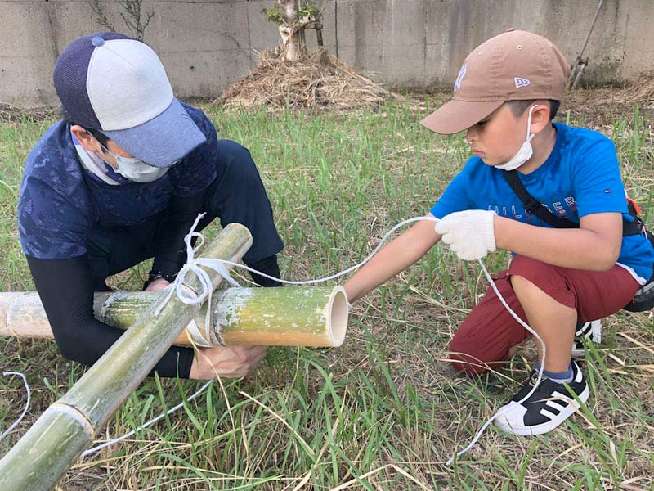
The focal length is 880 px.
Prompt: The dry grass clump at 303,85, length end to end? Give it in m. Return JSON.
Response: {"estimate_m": 0.74}

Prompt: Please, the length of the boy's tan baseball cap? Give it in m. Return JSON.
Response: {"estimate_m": 0.27}

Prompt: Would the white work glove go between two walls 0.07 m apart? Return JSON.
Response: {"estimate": false}

